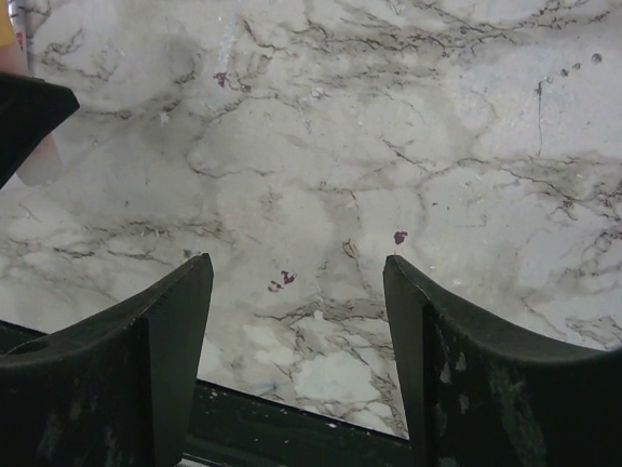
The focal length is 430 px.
Right now, the red pen located at x=15, y=4 is 26.3 cm from the gripper tips.
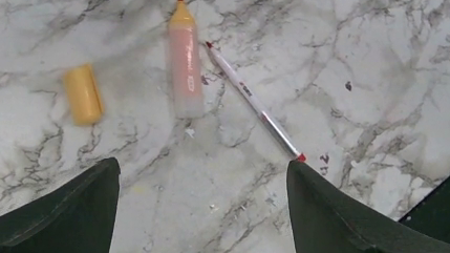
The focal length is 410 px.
Right now, the thin white pen located at x=271, y=123 is 21.8 cm from the gripper tips.
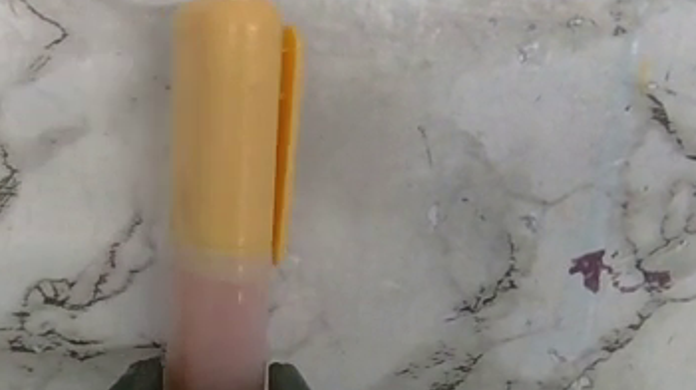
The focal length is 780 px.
Right now, the yellow cap located at x=237, y=58 is 6.0 cm from the gripper tips.
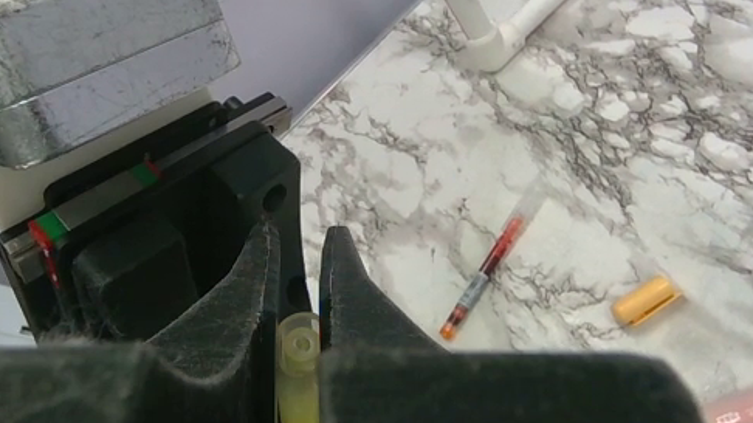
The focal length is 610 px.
Right now, the yellow-orange cap located at x=657, y=293 is 33.0 cm from the gripper tips.
